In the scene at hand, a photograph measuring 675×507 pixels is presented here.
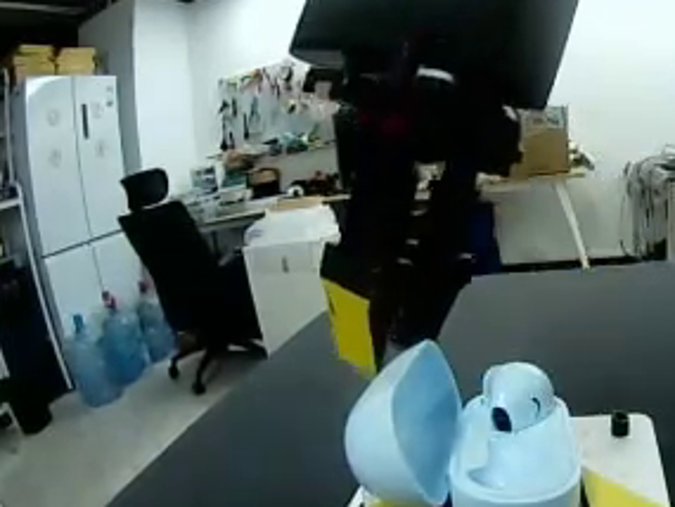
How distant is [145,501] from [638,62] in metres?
3.046

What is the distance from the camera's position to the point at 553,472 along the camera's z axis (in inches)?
3.10

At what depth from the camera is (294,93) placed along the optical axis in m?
3.430

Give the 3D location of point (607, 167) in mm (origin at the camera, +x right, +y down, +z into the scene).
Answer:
(1538, -533, 2577)

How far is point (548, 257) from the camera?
2.842 metres

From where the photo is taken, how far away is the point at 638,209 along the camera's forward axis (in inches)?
93.49

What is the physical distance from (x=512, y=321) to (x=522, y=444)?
398 millimetres

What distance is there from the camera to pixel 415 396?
9.6cm

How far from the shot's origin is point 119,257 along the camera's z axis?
3.280 meters

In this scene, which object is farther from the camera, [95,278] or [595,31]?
[95,278]

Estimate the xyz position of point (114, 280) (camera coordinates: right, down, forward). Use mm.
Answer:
(-1568, 153, 3209)

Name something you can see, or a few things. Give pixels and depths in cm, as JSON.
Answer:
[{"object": "lid", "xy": [401, 425], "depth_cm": 9.1}]

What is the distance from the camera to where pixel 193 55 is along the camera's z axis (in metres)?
3.832

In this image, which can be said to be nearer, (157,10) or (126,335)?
(126,335)

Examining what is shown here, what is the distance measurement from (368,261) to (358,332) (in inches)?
1.15

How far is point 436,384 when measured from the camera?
102 millimetres

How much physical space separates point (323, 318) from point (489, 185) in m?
1.974

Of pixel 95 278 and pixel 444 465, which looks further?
pixel 95 278
